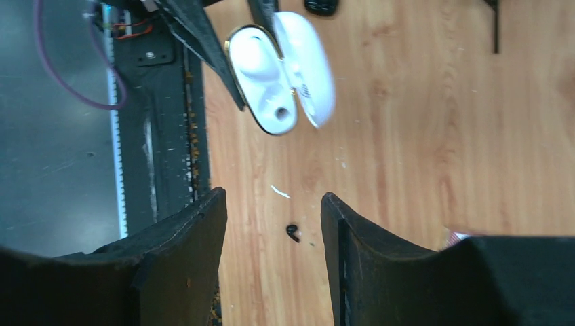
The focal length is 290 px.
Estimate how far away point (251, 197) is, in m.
0.464
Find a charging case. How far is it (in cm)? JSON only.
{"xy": [280, 69], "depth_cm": 13.0}
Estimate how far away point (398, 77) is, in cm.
43.8
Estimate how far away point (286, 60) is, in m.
0.128
